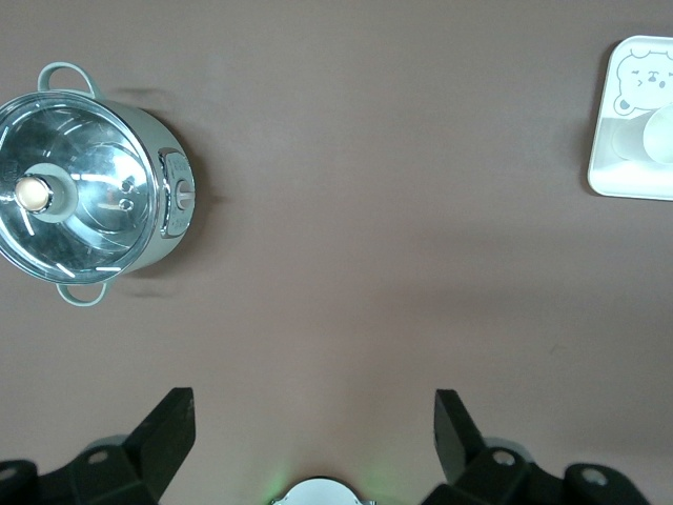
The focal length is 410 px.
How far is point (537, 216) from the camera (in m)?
0.627
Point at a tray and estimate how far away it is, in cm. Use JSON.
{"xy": [615, 174], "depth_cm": 60.1}
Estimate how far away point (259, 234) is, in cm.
64.8
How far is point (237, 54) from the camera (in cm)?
59.7
